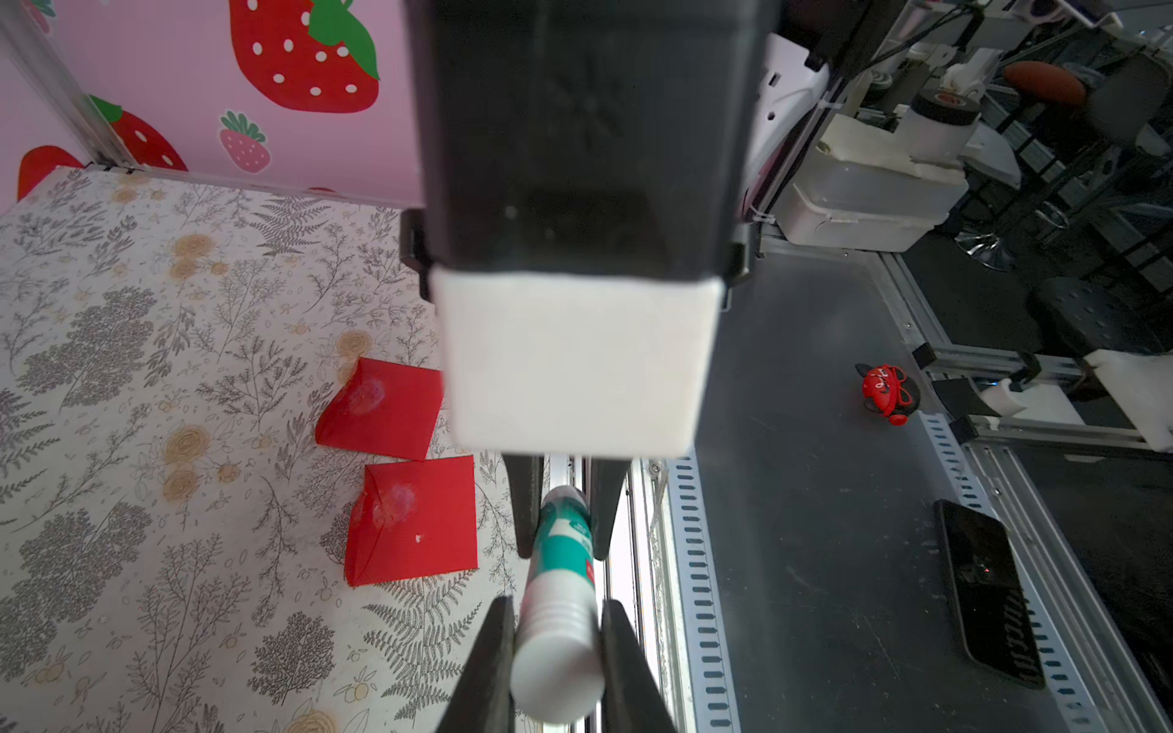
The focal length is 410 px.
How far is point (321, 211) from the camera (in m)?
0.581
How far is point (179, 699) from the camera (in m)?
0.304
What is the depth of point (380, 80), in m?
0.534
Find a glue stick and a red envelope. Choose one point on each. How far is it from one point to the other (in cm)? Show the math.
Glue stick: at (556, 680), depth: about 8.1 cm
Red envelope: at (380, 416), depth: about 43.0 cm
Gap across the image: about 19.9 cm
Depth gap = 43.0 - 8.1 = 34.9 cm
Total distance = sqrt(gap across the image^2 + depth gap^2) = sqrt(19.9^2 + 34.9^2) = 40.2 cm
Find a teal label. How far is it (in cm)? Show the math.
Location: (564, 530)
Edges: (536, 538), (591, 543)
Apparent span = sqrt((591 - 536)^2 + (543 - 538)^2) = 55 px
Real span: about 1.5 cm
Depth = focal length * real span / apparent span = 410 * 1.5 / 55 = 11.2 cm
